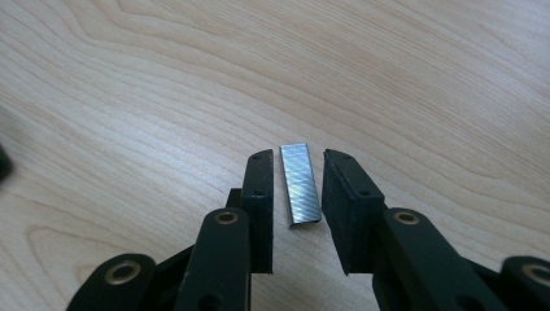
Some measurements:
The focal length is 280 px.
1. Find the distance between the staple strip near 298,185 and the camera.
Roughly 10.6 cm.
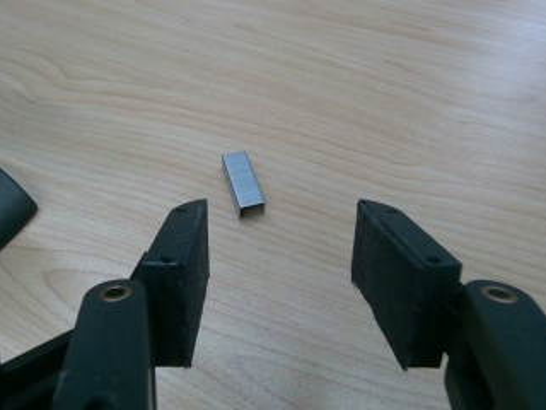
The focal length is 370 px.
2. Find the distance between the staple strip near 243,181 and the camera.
Roughly 17.8 cm.
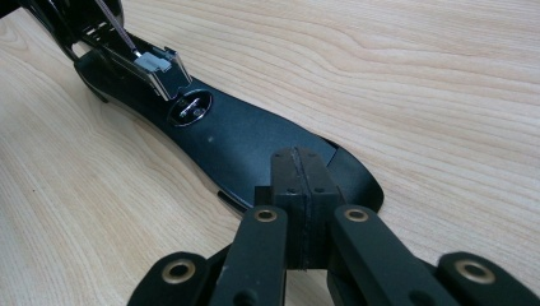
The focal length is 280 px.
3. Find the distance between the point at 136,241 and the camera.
Roughly 13.2 cm.
